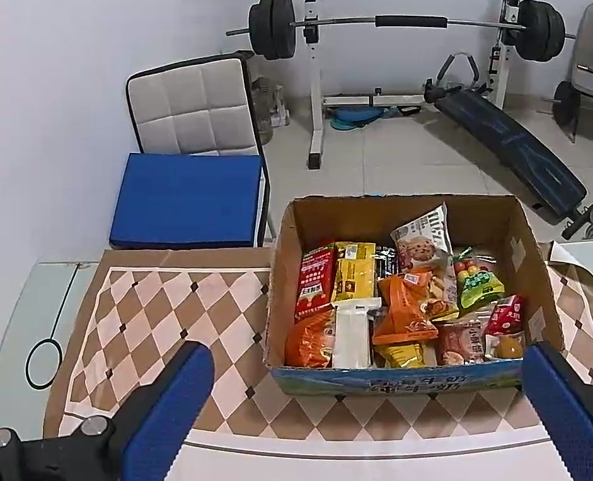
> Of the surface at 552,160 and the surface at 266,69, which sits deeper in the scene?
The surface at 266,69
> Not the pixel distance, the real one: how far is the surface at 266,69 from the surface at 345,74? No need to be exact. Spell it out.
Forty-seven centimetres
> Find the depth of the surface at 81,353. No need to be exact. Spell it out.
Fifty-six centimetres
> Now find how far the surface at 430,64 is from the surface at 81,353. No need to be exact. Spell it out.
Two hundred twelve centimetres
